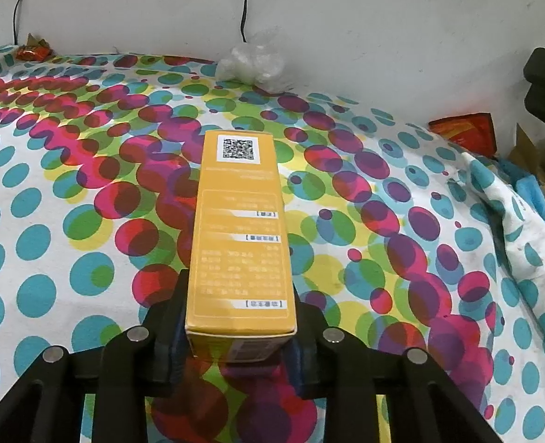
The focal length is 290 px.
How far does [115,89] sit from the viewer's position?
0.214m

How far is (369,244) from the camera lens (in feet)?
0.521

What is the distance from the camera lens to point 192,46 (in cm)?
25.2

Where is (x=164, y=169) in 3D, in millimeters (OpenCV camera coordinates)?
(-66, -32, 165)

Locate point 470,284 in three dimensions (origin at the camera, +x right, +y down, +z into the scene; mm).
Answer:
(127, 41, 147)

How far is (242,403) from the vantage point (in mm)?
99

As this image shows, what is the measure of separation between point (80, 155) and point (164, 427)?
0.568 ft

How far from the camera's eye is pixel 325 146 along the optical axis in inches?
8.11

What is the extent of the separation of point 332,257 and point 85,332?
0.127 m

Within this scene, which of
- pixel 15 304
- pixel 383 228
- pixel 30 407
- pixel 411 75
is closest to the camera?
pixel 30 407

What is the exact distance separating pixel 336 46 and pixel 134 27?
0.219 meters

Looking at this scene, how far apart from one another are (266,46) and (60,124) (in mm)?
194

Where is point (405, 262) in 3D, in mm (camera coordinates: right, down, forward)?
(79, 25, 155)

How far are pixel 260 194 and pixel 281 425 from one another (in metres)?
0.093

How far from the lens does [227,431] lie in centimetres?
9.0

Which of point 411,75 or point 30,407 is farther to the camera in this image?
point 411,75

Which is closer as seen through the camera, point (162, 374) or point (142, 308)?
point (162, 374)

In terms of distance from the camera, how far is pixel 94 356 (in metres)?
0.067

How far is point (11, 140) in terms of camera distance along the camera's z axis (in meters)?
0.156

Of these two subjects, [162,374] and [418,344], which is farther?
[418,344]

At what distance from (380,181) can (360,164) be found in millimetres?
19

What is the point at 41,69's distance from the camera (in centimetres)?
22.9

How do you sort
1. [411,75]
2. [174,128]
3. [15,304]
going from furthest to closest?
[411,75]
[174,128]
[15,304]
